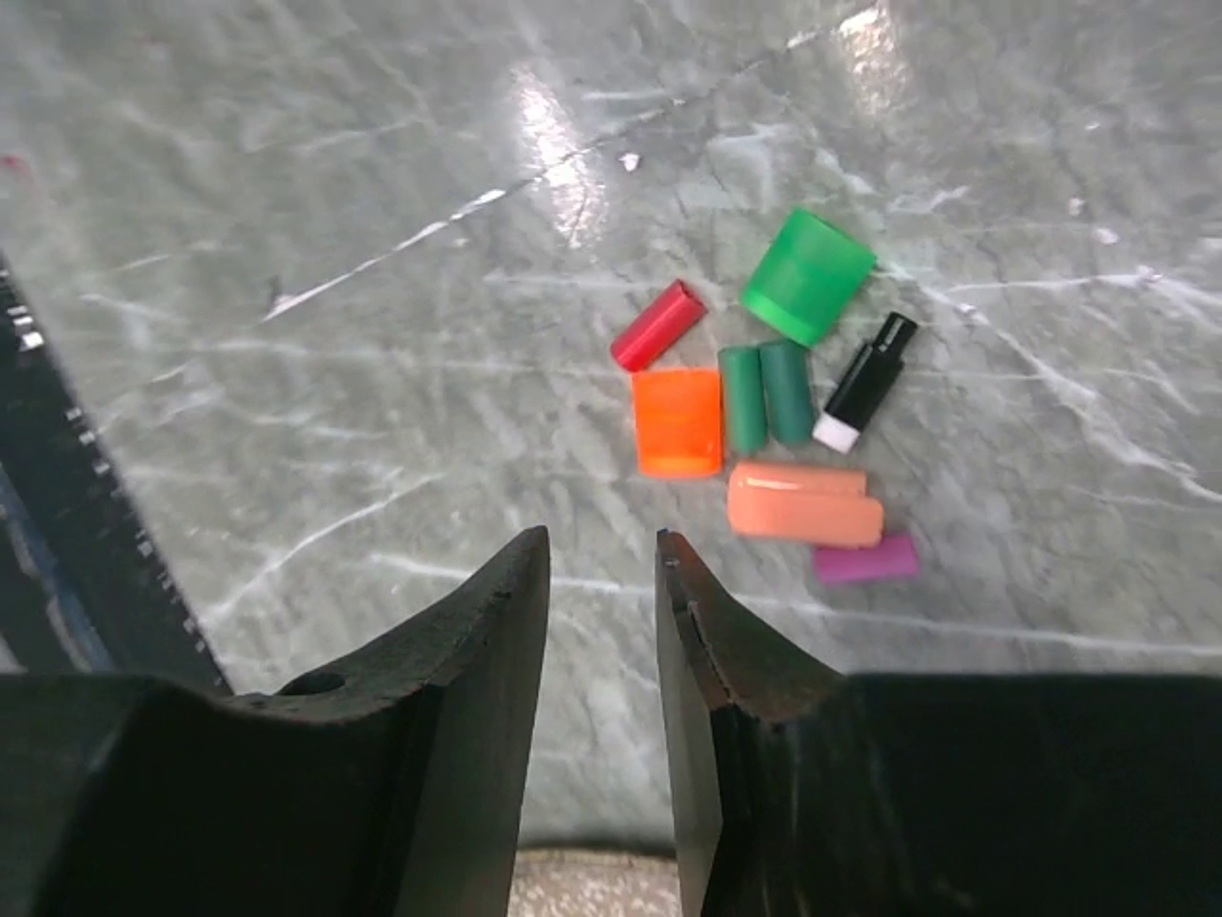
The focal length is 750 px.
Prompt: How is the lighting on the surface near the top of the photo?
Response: Bright light reflects off the shiny surface there, leaving glaring white spots.

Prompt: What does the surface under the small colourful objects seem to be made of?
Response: Grey veined marble or similar stone

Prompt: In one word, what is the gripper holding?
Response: Nothing

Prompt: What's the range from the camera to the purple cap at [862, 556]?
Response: 23 centimetres

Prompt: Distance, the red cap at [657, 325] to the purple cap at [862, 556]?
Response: 9 centimetres

